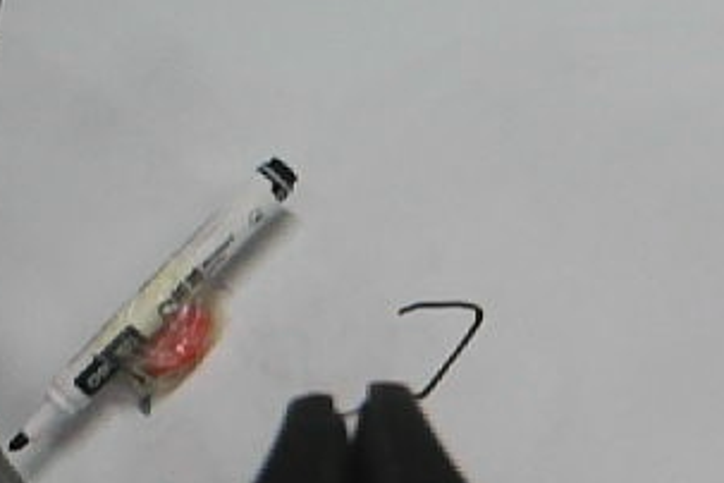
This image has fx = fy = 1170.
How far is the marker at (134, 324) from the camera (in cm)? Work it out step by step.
Real size: about 13.7 cm
Endpoints: (11, 451), (289, 168)
Size in the image = sqrt((289 - 11)^2 + (451 - 168)^2) = 397 px
Distance from the camera = focal length * real size / size in the image = 1170 * 13.7 / 397 = 40.4 cm
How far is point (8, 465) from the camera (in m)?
0.425
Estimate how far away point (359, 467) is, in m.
0.094
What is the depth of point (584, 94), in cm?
41.3
